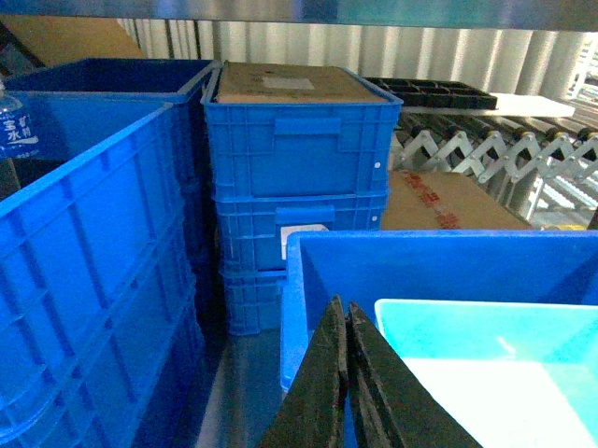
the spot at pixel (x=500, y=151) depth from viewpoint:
1.148 metres
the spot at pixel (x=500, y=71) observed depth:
1.611 metres
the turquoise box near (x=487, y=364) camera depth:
0.528 metres
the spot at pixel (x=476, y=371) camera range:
0.519 metres
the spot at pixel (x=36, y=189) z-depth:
0.277 metres
